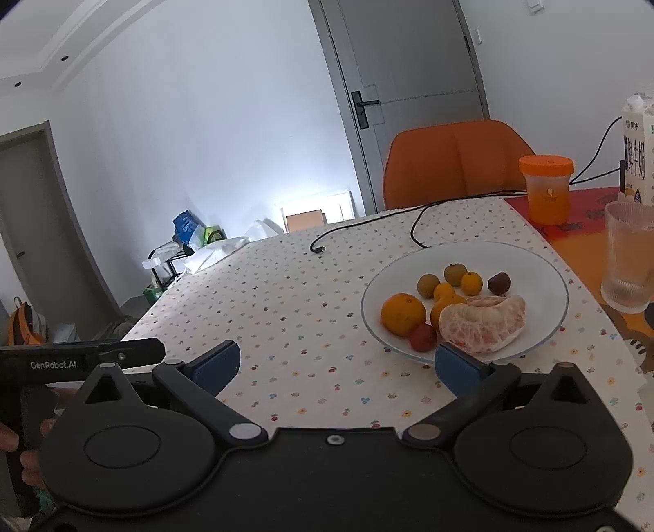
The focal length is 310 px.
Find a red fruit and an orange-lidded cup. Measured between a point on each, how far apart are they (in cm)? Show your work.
Red fruit: at (423, 339), depth ~ 25.5 cm
Orange-lidded cup: at (548, 174), depth ~ 38.1 cm
Offset across the image ~ 33.5 cm
Depth offset = 38.1 - 25.5 = 12.6 cm
Distance = sqrt(offset across the image**2 + depth offset**2) = sqrt(33.5**2 + 12.6**2) = 35.8 cm
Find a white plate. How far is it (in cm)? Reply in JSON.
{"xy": [536, 279], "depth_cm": 27.3}
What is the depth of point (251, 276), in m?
0.545
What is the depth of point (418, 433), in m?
0.056
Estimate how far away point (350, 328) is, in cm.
33.7
